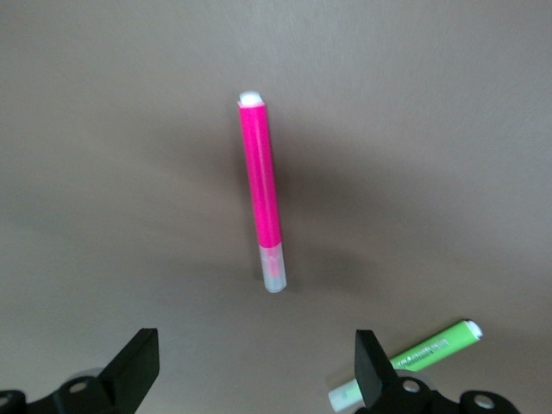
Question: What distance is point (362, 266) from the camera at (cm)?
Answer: 23.4

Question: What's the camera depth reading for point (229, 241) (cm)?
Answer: 22.9

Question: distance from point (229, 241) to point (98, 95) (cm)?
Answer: 12.0

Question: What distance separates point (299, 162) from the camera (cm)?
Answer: 20.8

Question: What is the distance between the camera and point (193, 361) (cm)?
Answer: 27.0

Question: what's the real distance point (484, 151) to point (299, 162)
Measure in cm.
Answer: 11.2

